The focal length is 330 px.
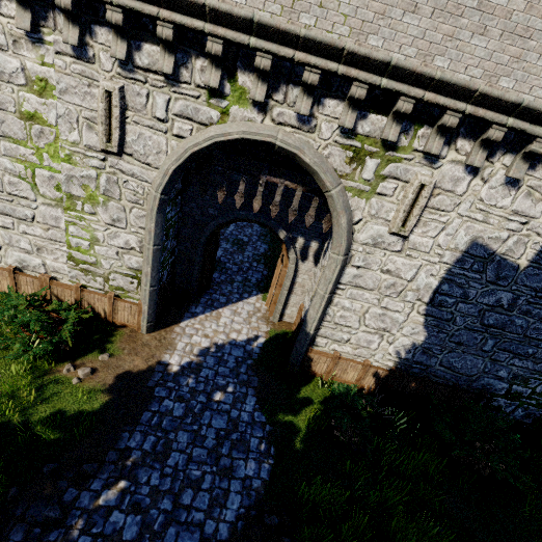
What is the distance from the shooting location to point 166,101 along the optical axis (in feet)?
25.3

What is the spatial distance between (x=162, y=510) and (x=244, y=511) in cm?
167

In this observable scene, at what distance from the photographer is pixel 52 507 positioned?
226 inches

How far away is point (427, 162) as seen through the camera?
784cm

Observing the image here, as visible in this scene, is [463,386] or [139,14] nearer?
[139,14]

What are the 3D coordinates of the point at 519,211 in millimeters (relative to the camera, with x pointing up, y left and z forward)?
(1403, -5969, 8167)

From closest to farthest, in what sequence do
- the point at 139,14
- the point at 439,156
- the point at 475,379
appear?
the point at 139,14
the point at 439,156
the point at 475,379

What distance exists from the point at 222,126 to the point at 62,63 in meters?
3.69

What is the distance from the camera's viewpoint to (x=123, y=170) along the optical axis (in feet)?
27.8

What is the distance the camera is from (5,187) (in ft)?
29.4

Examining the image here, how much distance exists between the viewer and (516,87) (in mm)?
6676

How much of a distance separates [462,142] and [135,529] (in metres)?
10.4

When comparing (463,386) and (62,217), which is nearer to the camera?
(62,217)

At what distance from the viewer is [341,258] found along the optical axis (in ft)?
28.8

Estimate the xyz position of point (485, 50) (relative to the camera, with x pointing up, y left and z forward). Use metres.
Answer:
(4.03, -3.94, 6.48)

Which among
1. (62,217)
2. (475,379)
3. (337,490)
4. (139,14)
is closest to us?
(139,14)

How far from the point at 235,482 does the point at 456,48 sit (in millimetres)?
9801

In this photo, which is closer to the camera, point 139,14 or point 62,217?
point 139,14

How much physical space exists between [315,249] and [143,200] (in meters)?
5.77

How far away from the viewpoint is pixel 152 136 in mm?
8079

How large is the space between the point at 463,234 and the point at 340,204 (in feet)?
10.8

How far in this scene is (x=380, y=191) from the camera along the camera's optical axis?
8198 mm

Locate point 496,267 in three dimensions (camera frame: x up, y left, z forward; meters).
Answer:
(0.07, -5.93, 8.82)
